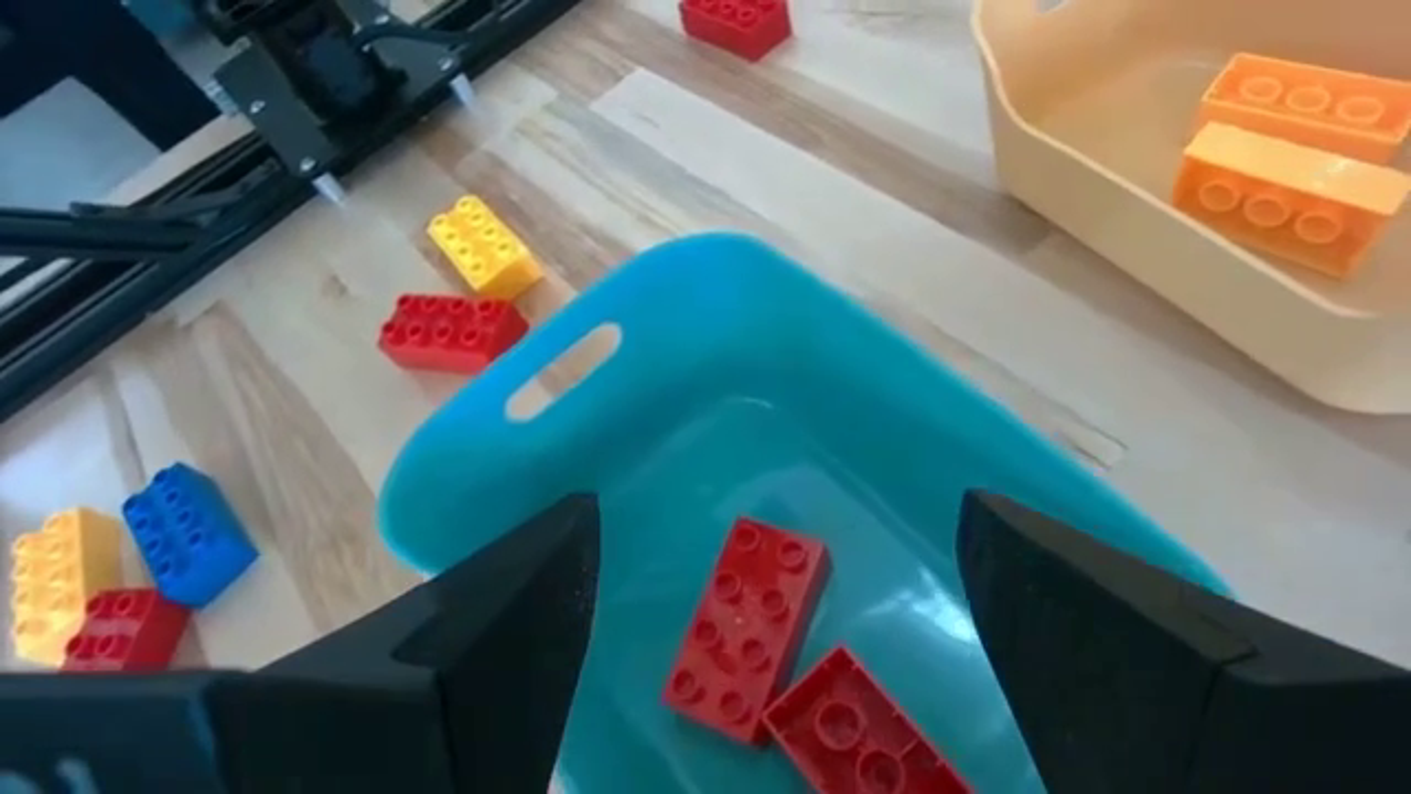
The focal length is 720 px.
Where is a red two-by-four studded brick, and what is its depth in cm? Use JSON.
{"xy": [448, 331], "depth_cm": 33.0}
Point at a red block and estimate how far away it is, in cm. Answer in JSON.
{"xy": [772, 570], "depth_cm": 22.8}
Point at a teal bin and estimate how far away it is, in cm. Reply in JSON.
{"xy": [766, 409], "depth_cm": 27.7}
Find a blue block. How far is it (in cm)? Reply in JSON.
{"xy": [188, 532], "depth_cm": 30.0}
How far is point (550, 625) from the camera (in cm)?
8.2
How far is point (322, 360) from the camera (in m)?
0.37
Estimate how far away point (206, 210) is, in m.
0.42
